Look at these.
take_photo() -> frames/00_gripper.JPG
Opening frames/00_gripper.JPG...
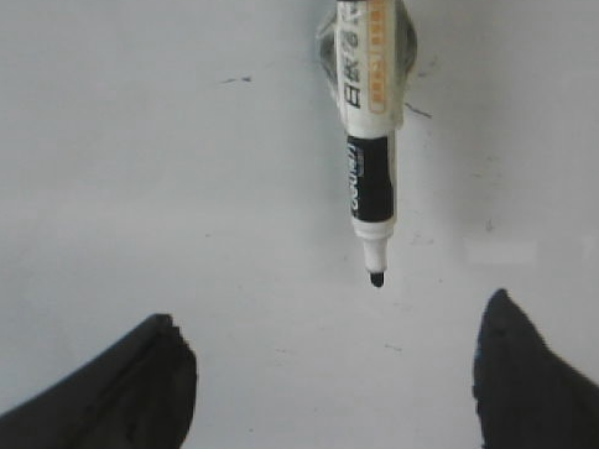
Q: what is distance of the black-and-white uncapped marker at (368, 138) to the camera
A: 0.177 m
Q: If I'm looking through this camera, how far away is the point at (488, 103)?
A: 0.198 m
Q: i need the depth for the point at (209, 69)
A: 0.195 m
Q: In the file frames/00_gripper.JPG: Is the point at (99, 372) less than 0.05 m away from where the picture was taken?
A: no
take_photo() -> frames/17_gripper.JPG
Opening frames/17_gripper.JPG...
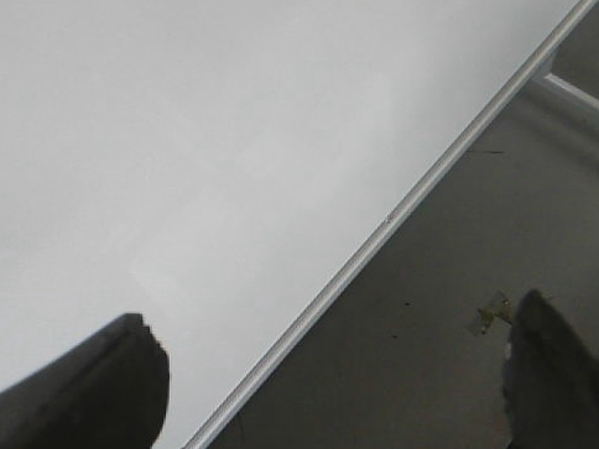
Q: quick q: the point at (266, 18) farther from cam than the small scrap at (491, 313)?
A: no
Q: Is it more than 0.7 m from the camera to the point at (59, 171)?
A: no
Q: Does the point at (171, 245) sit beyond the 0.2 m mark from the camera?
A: yes
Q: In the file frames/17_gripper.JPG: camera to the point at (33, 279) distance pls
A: 0.362 m
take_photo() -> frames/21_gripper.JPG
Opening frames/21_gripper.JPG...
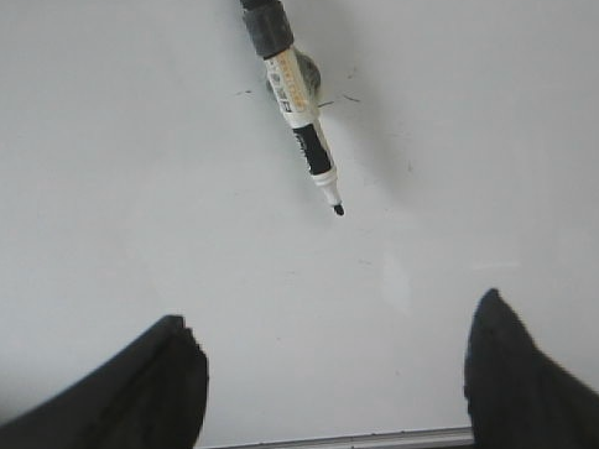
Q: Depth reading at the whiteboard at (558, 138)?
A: 0.345 m
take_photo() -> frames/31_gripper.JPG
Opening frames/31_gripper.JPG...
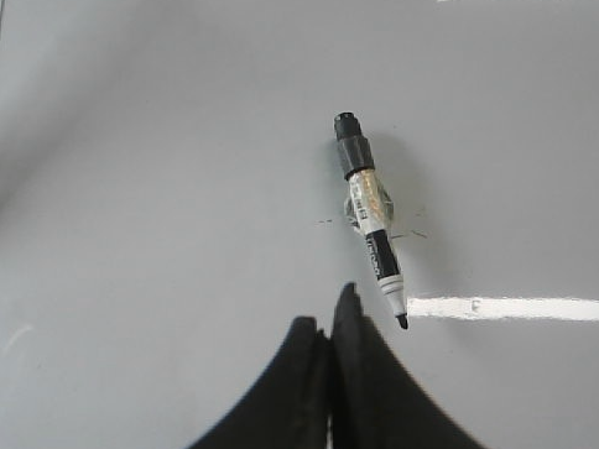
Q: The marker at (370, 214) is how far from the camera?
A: 0.356 m
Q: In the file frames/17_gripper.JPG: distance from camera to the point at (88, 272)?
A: 0.379 m
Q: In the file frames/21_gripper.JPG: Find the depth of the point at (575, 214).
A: 0.370 m
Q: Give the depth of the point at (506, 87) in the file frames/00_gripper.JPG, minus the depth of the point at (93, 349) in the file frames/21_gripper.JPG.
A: -0.232 m
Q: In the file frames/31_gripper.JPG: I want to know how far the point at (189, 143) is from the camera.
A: 0.404 m
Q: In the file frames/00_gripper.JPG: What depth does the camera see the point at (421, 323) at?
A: 0.255 m
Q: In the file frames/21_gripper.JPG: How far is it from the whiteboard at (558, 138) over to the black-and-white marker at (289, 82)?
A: 0.162 m
